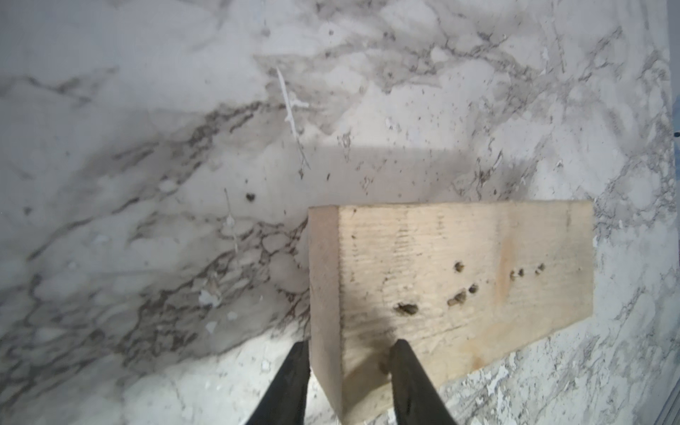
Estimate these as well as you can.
With the point at (75, 404) set to zero depth, the point at (446, 117) sits at 6.8 centimetres.
The point at (61, 227) lies at a distance from the point at (300, 64) of about 10.9 centimetres.
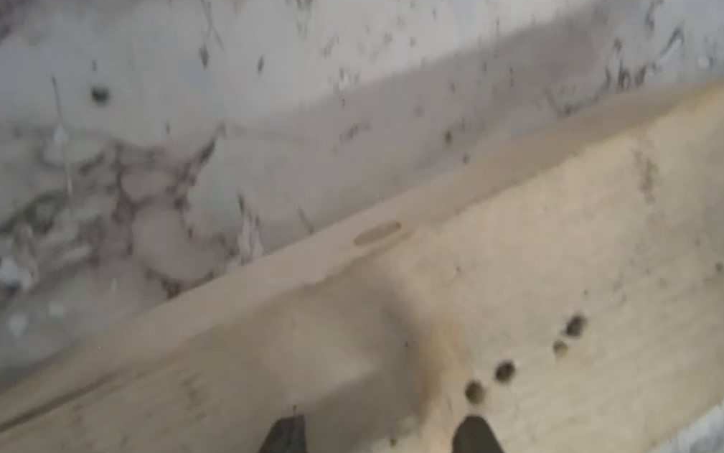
With the point at (280, 383) set to zero depth, the point at (562, 99) sits at 6.1 centimetres.
The point at (229, 92) lies at a distance from the point at (131, 189) of about 3.4 centimetres.
